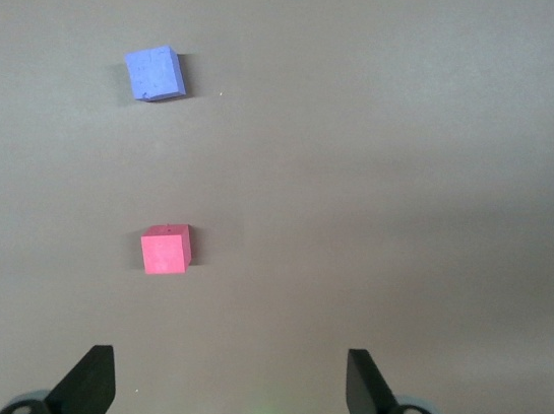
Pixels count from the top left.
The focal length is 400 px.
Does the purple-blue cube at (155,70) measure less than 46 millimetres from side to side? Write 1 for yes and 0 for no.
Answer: 0
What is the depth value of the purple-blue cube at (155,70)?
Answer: About 518 millimetres
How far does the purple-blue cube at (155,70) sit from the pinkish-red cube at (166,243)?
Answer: About 239 millimetres
